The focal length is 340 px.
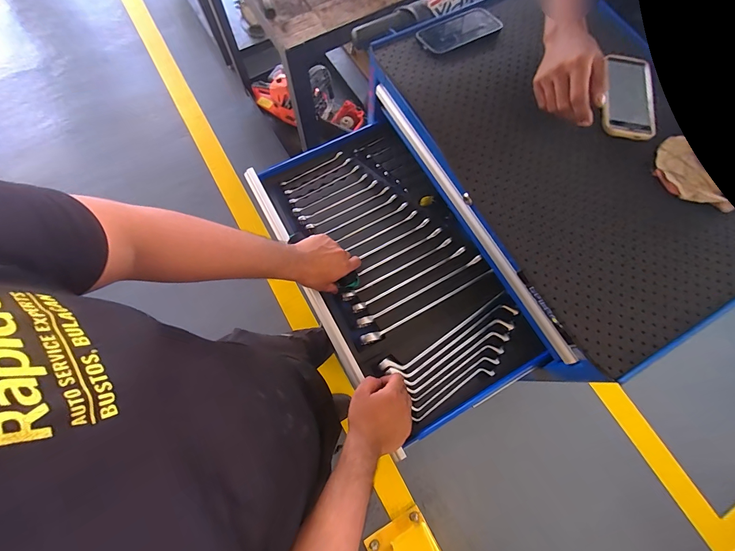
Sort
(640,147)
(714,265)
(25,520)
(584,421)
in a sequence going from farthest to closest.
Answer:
(584,421)
(640,147)
(714,265)
(25,520)

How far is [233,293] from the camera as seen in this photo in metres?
1.393

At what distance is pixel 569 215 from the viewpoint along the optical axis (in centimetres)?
52.8

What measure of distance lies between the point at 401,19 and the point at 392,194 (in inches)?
13.89

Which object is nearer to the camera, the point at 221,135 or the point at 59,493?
the point at 59,493

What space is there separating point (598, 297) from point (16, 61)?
2.897 metres

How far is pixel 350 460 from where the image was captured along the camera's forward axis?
0.460 m

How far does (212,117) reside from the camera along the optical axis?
5.945ft

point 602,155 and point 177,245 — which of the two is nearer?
point 177,245

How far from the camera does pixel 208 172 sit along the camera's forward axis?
69.20 inches

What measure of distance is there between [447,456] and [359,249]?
1.358 meters

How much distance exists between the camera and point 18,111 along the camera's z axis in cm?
171.7

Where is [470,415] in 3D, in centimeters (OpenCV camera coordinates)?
(52.1, 71.5, 171.0)

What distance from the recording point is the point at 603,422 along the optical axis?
1.454 metres

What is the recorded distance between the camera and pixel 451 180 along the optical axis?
0.556 m

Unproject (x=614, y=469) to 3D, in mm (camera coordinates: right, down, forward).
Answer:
(977, 768, 1330)

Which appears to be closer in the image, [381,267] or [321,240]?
[321,240]

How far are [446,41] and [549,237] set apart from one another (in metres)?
0.391

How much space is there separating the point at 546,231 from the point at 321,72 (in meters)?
1.268

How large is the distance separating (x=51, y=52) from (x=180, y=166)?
101.1cm

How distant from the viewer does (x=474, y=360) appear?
2.023ft

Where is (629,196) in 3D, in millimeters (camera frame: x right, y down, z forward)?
(423, -128, 542)

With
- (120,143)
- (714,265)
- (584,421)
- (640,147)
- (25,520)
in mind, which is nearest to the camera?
(25,520)
